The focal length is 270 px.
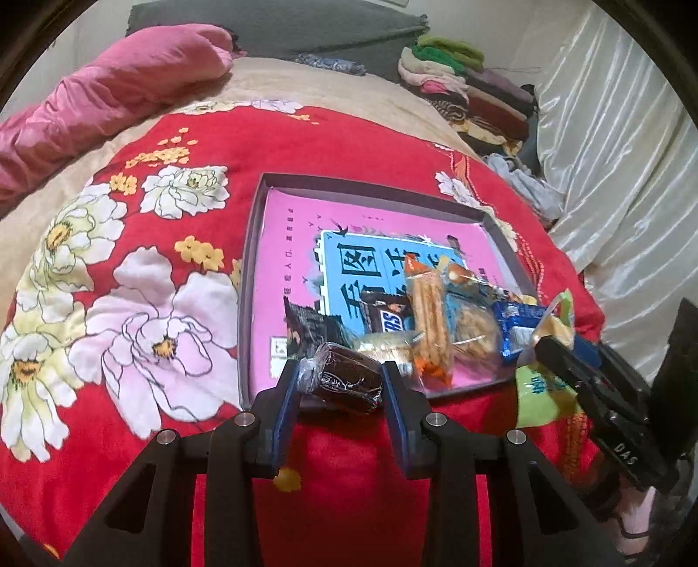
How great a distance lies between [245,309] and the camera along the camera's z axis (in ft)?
0.572

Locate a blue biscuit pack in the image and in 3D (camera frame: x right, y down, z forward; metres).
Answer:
(515,327), at (0.145, 0.024, 0.193)

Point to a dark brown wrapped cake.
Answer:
[345,378]

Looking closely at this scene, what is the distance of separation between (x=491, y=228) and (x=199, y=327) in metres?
0.364

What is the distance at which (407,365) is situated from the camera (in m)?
0.149

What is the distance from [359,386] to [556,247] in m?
0.515

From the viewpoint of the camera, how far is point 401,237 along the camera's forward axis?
0.284 meters

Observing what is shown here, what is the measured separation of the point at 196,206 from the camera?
21.3cm

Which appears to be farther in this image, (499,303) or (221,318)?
(499,303)

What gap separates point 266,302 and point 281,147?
0.890 ft

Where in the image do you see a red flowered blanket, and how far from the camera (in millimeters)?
(144,279), 172 millimeters

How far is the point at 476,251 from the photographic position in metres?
0.309

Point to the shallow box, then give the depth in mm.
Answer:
[253,244], 212 mm

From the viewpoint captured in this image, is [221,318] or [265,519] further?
[221,318]

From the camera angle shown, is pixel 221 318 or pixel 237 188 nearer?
pixel 221 318

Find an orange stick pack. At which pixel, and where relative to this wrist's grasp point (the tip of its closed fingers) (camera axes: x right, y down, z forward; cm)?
(430, 323), offset (6.1, -1.8, 5.2)

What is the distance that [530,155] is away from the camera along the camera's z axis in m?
1.255

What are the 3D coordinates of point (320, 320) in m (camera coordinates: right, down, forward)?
(-0.015, 0.014, 0.173)

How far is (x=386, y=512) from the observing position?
133 mm

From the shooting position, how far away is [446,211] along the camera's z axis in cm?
32.3

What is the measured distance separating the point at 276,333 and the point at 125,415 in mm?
123

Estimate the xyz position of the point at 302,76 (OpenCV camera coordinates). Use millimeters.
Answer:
(-168, -918, 820)

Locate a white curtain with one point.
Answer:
(611, 144)
